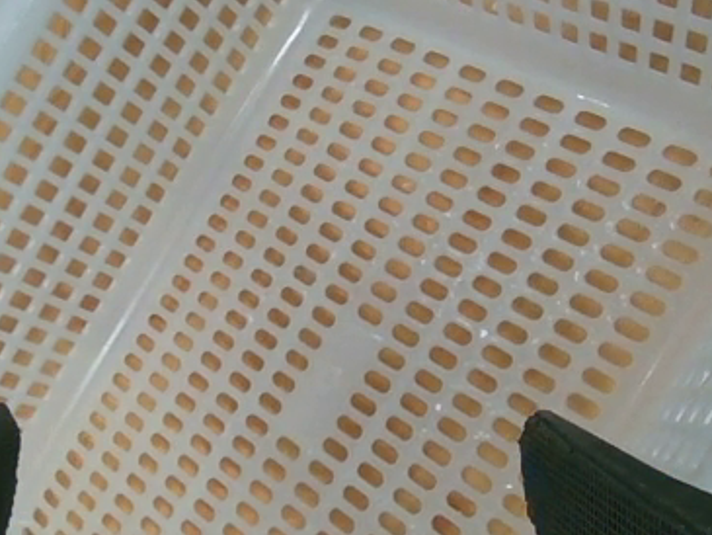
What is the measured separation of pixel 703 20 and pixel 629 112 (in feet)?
0.195

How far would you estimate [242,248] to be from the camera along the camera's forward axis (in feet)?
1.130

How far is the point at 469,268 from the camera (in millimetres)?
324

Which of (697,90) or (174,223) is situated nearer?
(697,90)

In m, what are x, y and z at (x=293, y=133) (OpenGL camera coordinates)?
(-0.027, 0.055, -0.349)

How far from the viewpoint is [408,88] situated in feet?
1.126

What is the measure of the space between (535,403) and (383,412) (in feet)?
0.182

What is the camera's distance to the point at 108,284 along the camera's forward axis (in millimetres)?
343

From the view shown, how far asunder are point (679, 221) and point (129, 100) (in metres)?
0.205

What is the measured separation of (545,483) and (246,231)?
226mm

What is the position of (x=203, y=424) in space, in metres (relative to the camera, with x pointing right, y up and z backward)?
(-0.062, -0.063, -0.334)

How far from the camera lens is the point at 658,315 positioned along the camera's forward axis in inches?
12.04

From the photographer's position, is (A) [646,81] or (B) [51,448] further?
(B) [51,448]

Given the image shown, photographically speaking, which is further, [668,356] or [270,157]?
[270,157]

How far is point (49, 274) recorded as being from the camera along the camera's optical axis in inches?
12.43

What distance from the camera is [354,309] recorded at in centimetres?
33.0

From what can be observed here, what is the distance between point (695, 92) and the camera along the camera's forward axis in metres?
0.294

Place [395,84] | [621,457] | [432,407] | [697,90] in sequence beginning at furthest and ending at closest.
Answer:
[395,84] → [432,407] → [697,90] → [621,457]

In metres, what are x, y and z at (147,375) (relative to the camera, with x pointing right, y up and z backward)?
(-0.087, -0.045, -0.343)

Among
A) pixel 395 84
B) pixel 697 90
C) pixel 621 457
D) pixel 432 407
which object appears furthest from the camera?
pixel 395 84

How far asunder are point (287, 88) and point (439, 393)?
5.51 inches

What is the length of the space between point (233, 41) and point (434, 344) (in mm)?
146

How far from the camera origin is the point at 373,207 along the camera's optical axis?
0.337 m
